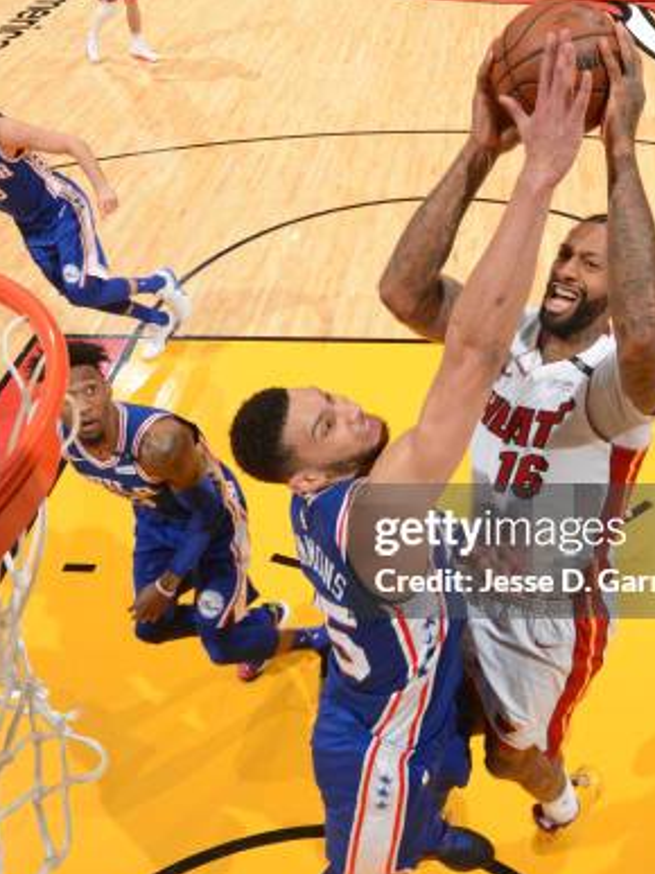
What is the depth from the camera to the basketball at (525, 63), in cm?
199.1
